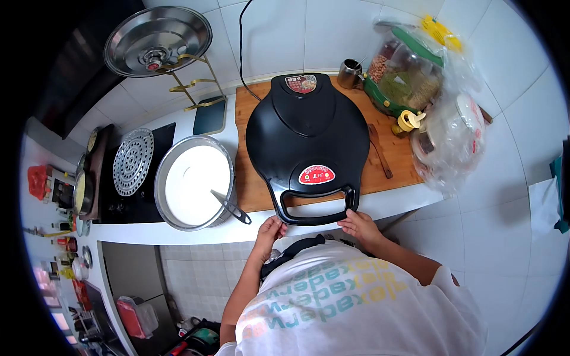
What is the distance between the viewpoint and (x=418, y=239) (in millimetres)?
803

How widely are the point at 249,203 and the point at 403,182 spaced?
515 mm

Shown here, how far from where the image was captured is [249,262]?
383 millimetres

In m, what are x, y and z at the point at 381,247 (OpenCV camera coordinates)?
(0.176, 0.141, 0.342)

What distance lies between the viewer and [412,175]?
56.7cm

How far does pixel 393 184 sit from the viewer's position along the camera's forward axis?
558mm

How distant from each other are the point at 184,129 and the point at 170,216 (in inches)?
15.13

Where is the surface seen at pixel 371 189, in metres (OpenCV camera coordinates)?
(0.229, 0.025, 0.545)

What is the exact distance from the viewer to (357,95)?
64.5cm

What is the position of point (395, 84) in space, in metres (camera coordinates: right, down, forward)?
(0.307, -0.308, 0.456)

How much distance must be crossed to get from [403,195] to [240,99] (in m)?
0.698

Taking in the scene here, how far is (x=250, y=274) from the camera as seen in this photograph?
1.206 ft

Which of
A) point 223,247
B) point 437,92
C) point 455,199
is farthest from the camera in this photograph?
point 223,247

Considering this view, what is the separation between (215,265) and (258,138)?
120.9cm

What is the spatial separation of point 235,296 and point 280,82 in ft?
1.911

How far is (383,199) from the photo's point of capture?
0.556 metres

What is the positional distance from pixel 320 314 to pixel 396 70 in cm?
68.8

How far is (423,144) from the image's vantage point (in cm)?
47.9

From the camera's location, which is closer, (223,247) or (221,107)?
(221,107)

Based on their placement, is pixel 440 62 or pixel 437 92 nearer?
pixel 440 62

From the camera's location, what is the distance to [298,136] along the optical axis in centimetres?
45.1

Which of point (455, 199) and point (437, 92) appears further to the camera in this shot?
point (455, 199)

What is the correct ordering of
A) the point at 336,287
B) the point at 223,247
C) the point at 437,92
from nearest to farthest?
1. the point at 336,287
2. the point at 437,92
3. the point at 223,247
